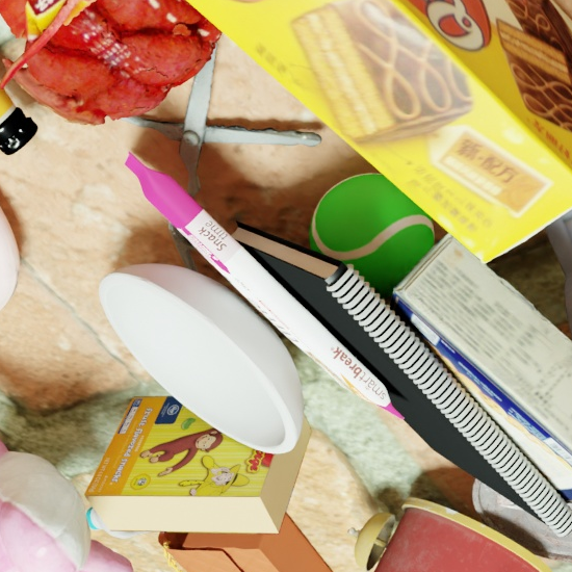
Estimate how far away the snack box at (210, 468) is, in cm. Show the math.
Edges: (99, 463), (302, 463)
Physical size across the line of sight ≈ 13.8 cm
Apparent size = 302 − 99 = 203 px
Focal length ≈ 950 px
Depth = focal length × physical size ÷ apparent size = 950 × 13.8 ÷ 203 = 64.6 cm
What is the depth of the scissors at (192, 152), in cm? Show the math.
Edges: (319, 134), (187, 267)
Physical size across the line of sight ≈ 10.1 cm
Apparent size = √((319 − 187)² + (267 − 134)²) = 187 px
Depth = focal length × physical size ÷ apparent size = 950 × 10.1 ÷ 187 = 51.3 cm
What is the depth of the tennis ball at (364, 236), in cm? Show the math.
Edges: (326, 193), (414, 266)
Physical size across the line of sight ≈ 6.0 cm
Apparent size = √((414 − 326)² + (266 − 193)²) = 114 px
Depth = focal length × physical size ÷ apparent size = 950 × 6.0 ÷ 114 = 50.0 cm
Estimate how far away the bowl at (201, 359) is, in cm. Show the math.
Edges: (116, 270), (294, 447)
Physical size across the line of sight ≈ 15.2 cm
Apparent size = √((294 − 116)² + (447 − 270)²) = 251 px
Depth = focal length × physical size ÷ apparent size = 950 × 15.2 ÷ 251 = 57.5 cm
